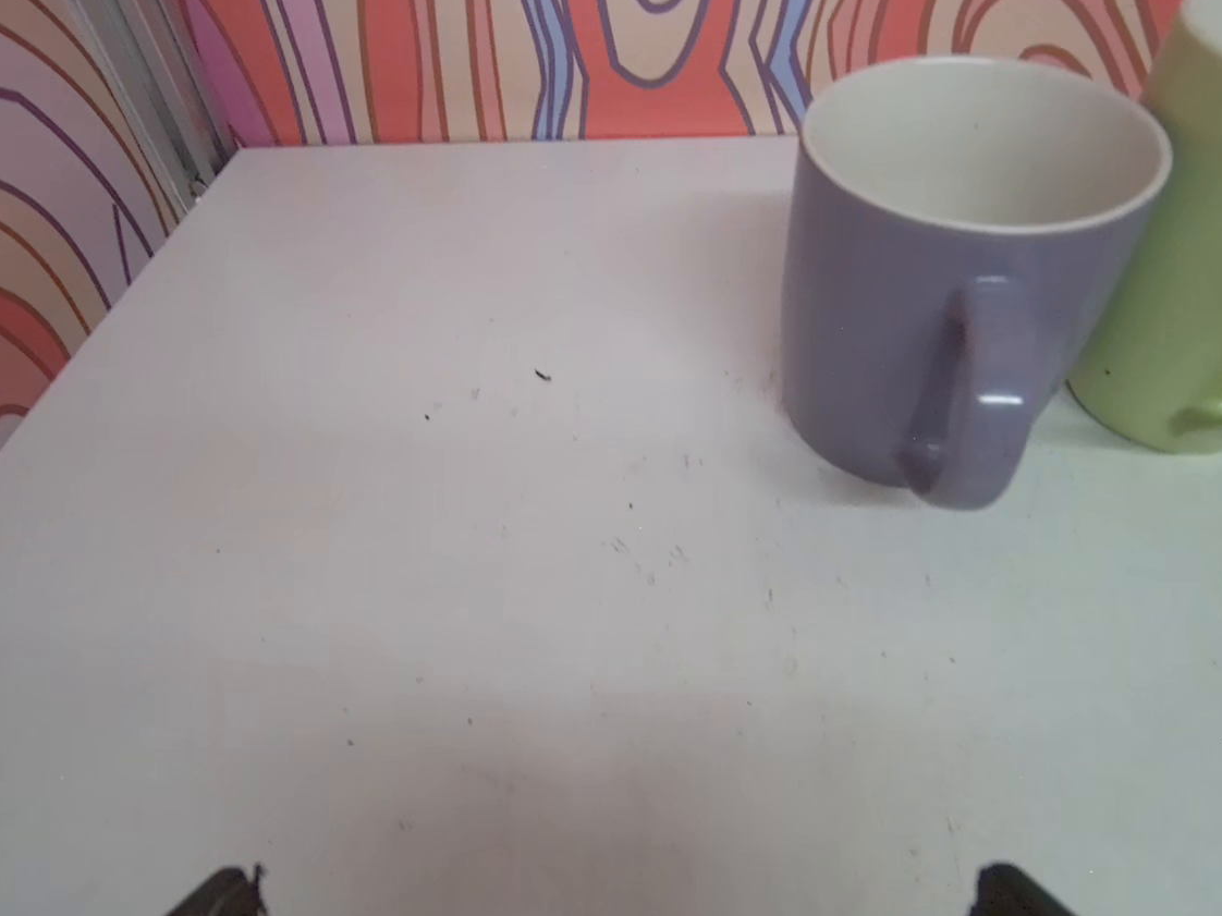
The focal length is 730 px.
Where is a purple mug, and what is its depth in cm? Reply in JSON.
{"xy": [981, 175], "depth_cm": 22.5}
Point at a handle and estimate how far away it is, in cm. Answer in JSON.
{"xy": [967, 435], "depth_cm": 15.9}
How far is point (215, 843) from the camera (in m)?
0.17
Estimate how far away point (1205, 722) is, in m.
0.17
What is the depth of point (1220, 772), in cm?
16.8
